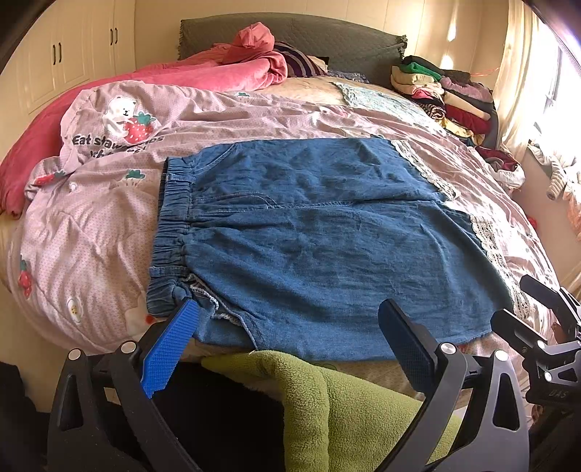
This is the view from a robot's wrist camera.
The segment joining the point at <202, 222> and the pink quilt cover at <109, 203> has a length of 0.164 metres.
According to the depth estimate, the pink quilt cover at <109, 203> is 0.236 metres from the camera.
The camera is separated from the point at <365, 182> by 0.294 metres.
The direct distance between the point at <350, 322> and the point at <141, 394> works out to 0.170 metres.
